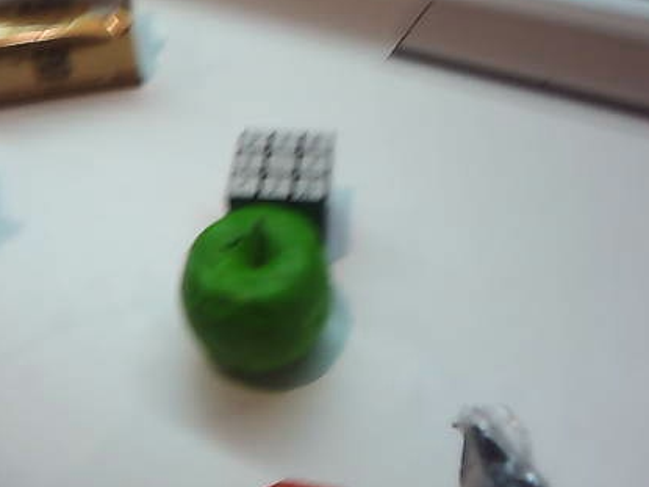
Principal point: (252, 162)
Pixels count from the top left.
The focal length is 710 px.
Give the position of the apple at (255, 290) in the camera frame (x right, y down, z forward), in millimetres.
[1, 61, 337]
